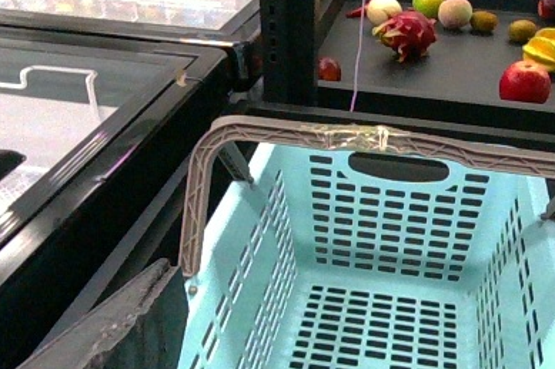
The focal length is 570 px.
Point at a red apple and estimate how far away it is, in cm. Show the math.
Location: (525, 81)
Opposite edges: (501, 78), (549, 83)
Span in pixels = √((549 - 501)² + (83 - 78)²) = 48 px
Physical span ≈ 9.1 cm
Distance = focal length × physical span / span in pixels = 570 × 9.1 / 48 = 108.1 cm
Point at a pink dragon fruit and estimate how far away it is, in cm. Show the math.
Location: (407, 33)
Opposite edges: (394, 17), (427, 51)
Span in pixels = √((427 - 394)² + (51 - 17)²) = 47 px
Physical span ≈ 11.0 cm
Distance = focal length × physical span / span in pixels = 570 × 11.0 / 47 = 133.4 cm
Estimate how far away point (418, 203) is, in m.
0.669
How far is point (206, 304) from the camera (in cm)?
43.4
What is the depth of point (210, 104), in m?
0.860
